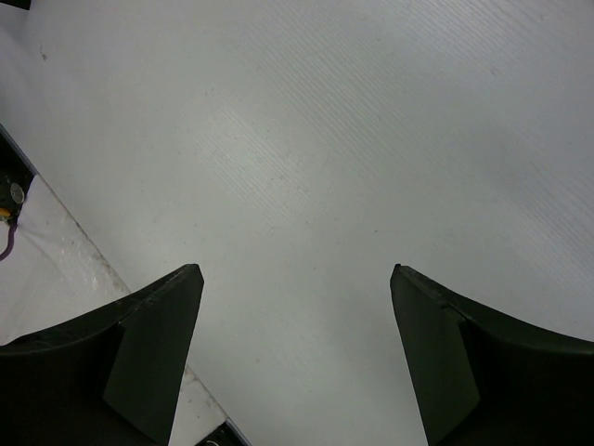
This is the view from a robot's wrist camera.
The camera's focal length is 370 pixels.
1. Looking at this photo, would you say the point at (410, 59) is nearer to the camera than the worktop seen at (325, 139)?
[A] No
[B] Yes
B
2. Looking at this photo, would you say the point at (524, 185) is nearer to the camera than the point at (53, 281)?
[A] Yes
[B] No
A
3. Looking at this photo, would you say the point at (508, 181) is nearer to the camera than the point at (450, 310)?
[A] No
[B] Yes
A
